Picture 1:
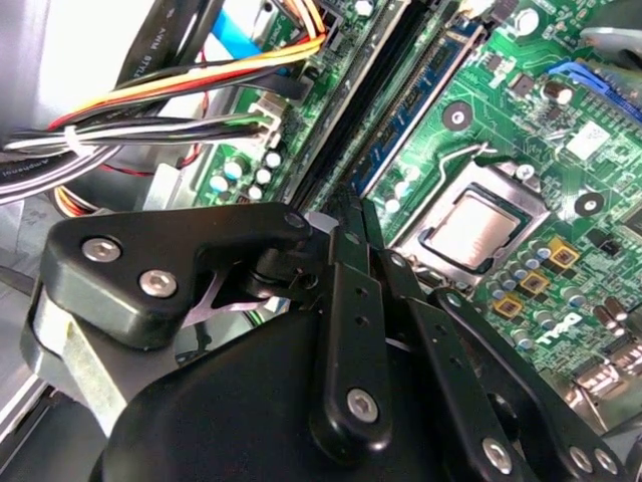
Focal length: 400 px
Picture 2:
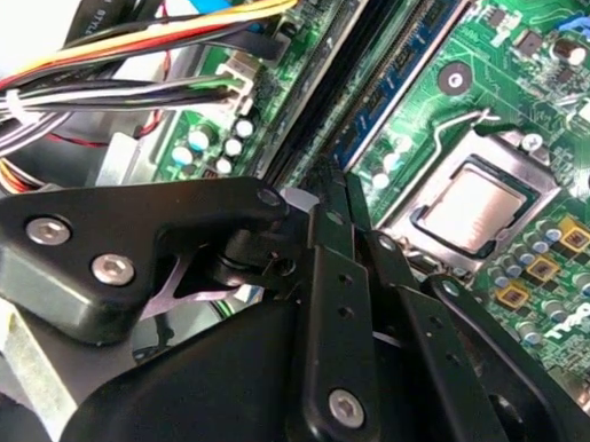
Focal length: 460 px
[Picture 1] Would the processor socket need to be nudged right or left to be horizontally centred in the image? left
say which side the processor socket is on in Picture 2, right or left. right
